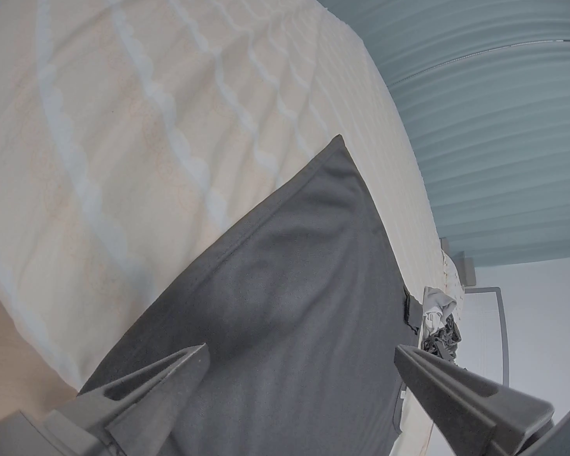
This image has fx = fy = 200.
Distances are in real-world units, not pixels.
Straight-line distance, the spot at (250, 148) to the spot at (197, 239)? -> approx. 0.100 m
Please verify whether the lens is less than 0.1 m from the spot at (363, 384). -> no
Depth estimate for the spot at (203, 221), please. -> approx. 0.144 m
the depth at the spot at (458, 242)? -> approx. 1.458 m
Can you tell me which is farther away, the spot at (115, 231) or the spot at (197, 239)? -> the spot at (197, 239)
So how far is the spot at (115, 231) from the spot at (458, 242)? -> approx. 2.155 m
How far is the spot at (318, 394) from me, looking through this camera? -> approx. 0.179 m
Let me know the depth of the spot at (250, 148). -> approx. 0.186 m
